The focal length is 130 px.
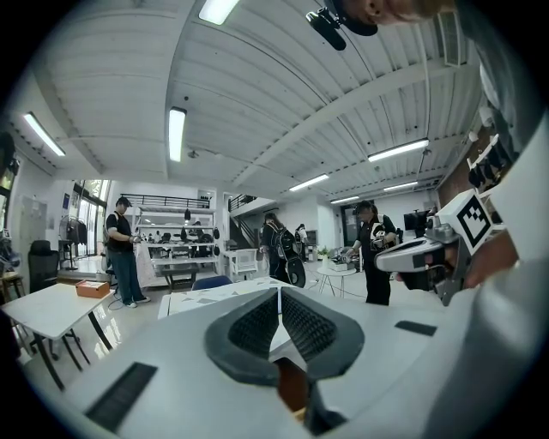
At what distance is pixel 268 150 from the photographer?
7.800 feet

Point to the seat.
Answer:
(292,387)

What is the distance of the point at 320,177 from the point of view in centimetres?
288.2

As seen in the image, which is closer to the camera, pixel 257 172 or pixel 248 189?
pixel 257 172

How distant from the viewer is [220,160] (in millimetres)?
2686

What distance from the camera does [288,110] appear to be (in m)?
1.511

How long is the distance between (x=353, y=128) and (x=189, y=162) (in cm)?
348.8

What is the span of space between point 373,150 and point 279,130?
214.2cm

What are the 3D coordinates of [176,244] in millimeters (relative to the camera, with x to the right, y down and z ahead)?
(-2228, 522, 2419)

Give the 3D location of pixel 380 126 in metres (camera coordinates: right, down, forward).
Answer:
(1.801, -1.657, 1.584)

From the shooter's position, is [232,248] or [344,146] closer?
[344,146]

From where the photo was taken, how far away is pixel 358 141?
6.813 ft

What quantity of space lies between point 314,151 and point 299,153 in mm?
314

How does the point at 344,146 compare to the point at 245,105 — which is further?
the point at 344,146

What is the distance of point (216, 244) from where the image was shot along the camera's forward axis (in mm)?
2987

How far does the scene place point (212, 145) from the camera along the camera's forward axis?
2132 mm

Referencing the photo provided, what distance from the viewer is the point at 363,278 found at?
8.454 feet

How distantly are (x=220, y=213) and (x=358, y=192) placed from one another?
5.020 meters
